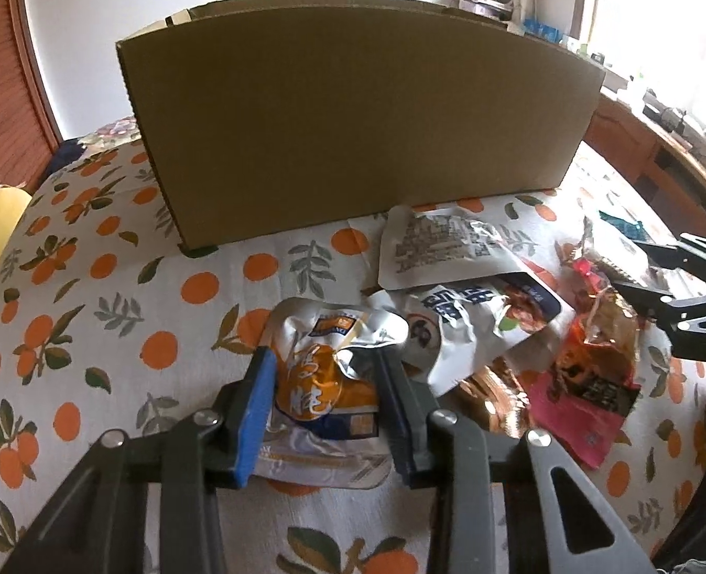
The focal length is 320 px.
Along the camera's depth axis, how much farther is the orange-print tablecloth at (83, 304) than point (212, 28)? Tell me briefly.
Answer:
59mm behind.
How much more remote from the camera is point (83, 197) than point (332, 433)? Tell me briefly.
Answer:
By about 104mm.
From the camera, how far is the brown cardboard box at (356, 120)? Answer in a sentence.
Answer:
It's roughly 136mm from the lens.
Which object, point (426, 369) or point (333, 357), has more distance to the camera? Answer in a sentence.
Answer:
I think point (426, 369).
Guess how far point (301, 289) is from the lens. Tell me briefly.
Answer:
About 159mm from the camera.
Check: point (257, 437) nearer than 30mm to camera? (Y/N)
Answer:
N
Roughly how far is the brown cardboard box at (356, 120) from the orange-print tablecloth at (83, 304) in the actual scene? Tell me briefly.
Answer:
Somewhere around 182mm.
